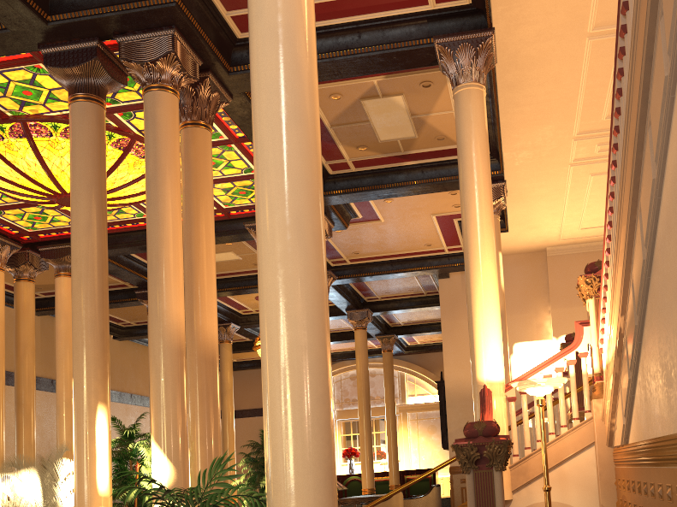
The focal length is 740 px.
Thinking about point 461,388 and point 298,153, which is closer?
point 298,153

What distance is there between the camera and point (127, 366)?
2376 centimetres

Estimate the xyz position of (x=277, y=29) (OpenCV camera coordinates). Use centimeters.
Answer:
(-31, -111, 416)

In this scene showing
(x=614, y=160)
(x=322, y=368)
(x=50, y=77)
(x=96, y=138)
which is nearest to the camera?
(x=322, y=368)

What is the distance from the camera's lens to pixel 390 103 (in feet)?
34.7

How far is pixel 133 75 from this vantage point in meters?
8.60

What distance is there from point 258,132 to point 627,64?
2.55 m

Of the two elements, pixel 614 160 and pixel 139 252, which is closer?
pixel 614 160

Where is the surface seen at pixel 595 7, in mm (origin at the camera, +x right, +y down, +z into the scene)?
(2861, -2741, 8789)

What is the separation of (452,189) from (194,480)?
6.80 metres

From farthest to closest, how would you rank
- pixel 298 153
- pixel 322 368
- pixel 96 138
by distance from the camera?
pixel 96 138
pixel 298 153
pixel 322 368

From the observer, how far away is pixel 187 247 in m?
8.79

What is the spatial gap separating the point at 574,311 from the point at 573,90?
7.60 m

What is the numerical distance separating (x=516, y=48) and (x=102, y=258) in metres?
5.44

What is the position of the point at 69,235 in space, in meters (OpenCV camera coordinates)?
(-5.02, -0.25, 15.08)

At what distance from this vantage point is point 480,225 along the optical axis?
802cm

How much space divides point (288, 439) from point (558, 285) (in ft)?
48.1

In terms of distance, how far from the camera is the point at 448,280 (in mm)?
18125

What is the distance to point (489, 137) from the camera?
11531mm

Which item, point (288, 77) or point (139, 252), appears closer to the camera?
point (288, 77)

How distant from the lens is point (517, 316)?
57.2ft

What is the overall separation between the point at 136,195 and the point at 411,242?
625cm

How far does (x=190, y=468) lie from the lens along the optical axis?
8120mm
